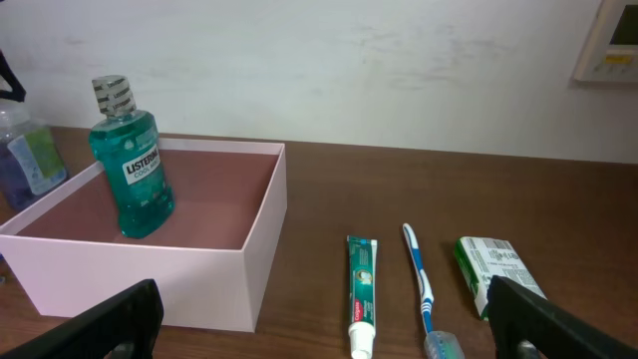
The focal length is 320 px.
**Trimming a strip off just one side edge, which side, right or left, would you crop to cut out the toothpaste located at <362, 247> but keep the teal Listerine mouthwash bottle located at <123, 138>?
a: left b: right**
b

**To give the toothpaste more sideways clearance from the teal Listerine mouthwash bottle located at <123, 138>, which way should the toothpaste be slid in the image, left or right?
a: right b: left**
a

